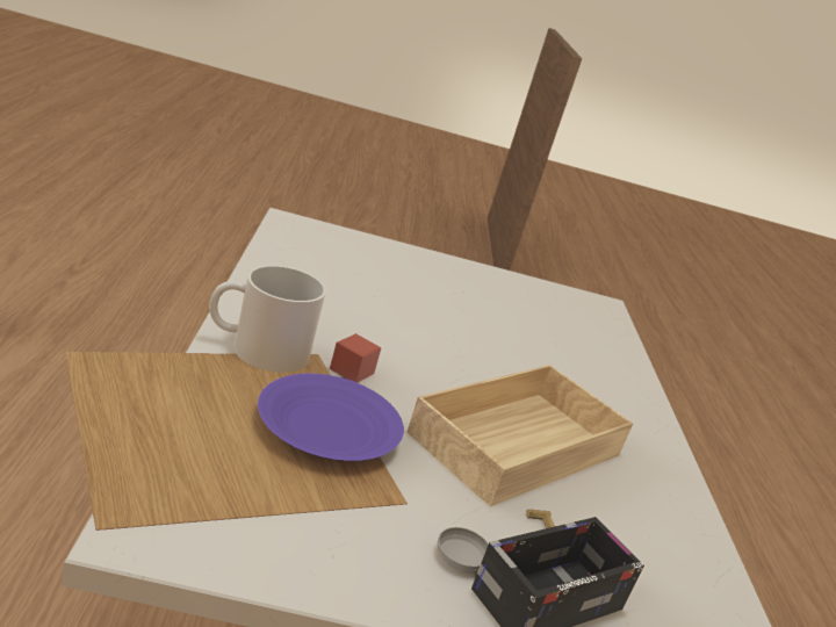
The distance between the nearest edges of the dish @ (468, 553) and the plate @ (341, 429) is 4.2 inches.
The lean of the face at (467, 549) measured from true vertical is 89°.
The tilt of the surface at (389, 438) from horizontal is 26°.
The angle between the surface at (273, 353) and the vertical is 0°.
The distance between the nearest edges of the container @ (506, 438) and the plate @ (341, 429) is 0.5 inches.
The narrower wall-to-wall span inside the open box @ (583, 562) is 2.1 inches.
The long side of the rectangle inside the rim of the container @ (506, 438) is 8.9 inches.
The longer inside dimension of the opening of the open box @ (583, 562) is 4.7 inches.
